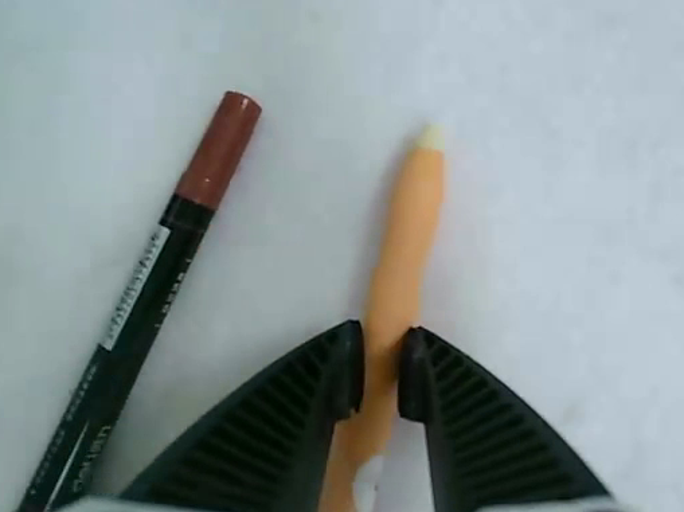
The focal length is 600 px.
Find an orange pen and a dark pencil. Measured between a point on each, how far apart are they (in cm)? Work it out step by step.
Orange pen: pixel (411, 211), depth: about 14.5 cm
Dark pencil: pixel (161, 274), depth: about 14.5 cm
Gap in the image plane: about 6.2 cm
Depth gap = 14.5 - 14.5 = 0.0 cm
Distance = sqrt(gap in the image plane^2 + depth gap^2) = sqrt(6.2^2 + 0.0^2) = 6.2 cm
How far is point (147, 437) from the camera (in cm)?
15.2
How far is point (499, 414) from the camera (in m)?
0.104
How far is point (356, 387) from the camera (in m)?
0.129
